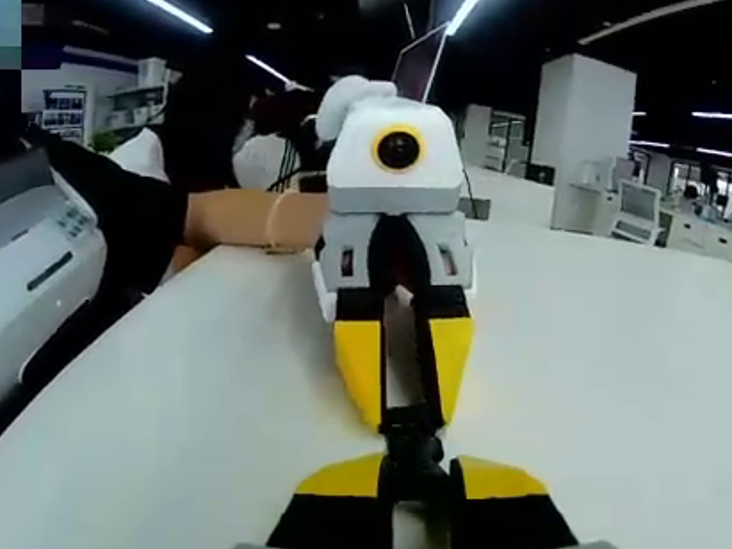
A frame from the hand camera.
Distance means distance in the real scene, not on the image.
(1) Please determine how far apart pixel 610,229 and pixel 232,441 are.
Solution: 378.2 cm.
(2) Checking: how far is pixel 310,396 from my camera right now?
Solution: 17.1 cm.
(3) Is pixel 610,229 further back in the scene than pixel 232,441? True or false?
Solution: True.
(4) Let me know the depth of pixel 478,266.
Solution: 36.7 cm.
(5) Give the depth of pixel 544,84 relative to the camera.
Solution: 450.5 cm.
